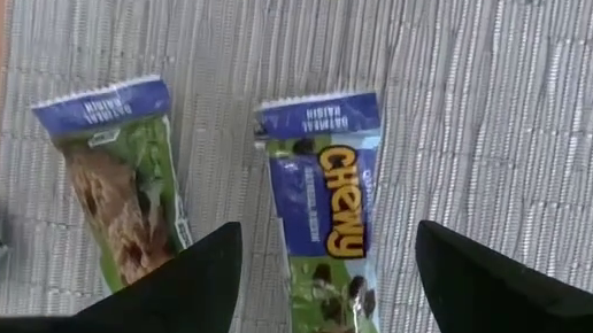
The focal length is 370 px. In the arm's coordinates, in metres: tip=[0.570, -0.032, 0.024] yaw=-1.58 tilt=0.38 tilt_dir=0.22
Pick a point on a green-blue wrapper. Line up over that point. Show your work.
Green-blue wrapper: pixel (116, 188)
Going straight down, the gripper lands at: (330, 230)
Error right in the image ≈ -0.069 m
Error up in the image ≈ 0.012 m
Image right, in the arm's axes = (cos(yaw), sin(yaw)) = (cos(-1.58), sin(-1.58)) = (-0.009, -1.000)
Image up, in the arm's axes = (-sin(yaw), cos(yaw)) = (1.000, -0.009)
Move = error right · image right + error up · image up = -0.069 · (-0.009, -1.000) + 0.012 · (1.000, -0.009) = (0.013, 0.069) m
Goal = tip + move = (0.570, -0.032) + (0.013, 0.069) = (0.583, 0.037) m
Length of the move = √(0.013² + 0.069²) = 0.070 m
Already lined up (within 0.02 m)? 0.070 ≥ 0.02, so no
